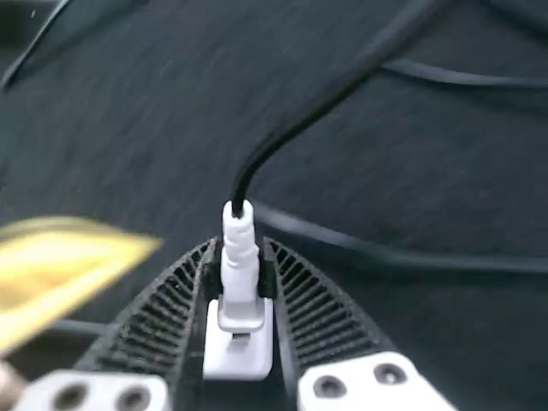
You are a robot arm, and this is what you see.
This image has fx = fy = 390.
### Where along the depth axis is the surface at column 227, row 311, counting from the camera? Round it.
roughly 12 centimetres

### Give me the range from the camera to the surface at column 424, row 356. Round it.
roughly 14 centimetres

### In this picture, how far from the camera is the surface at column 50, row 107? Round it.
roughly 21 centimetres

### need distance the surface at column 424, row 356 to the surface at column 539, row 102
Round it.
roughly 11 centimetres

